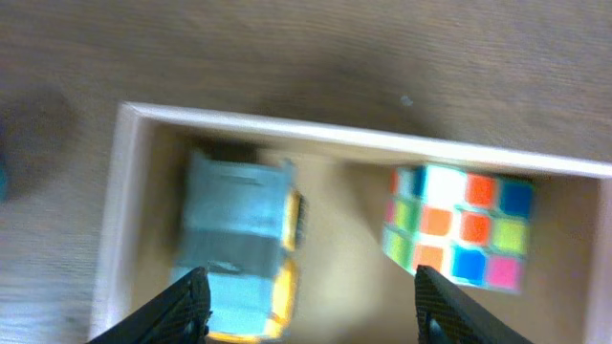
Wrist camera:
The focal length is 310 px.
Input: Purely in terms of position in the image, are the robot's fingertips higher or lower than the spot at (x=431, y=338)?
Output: higher
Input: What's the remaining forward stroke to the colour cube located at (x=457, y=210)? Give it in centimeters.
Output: 6.2
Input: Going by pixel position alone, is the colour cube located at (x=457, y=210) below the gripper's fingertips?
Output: no
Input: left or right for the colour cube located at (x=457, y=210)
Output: right
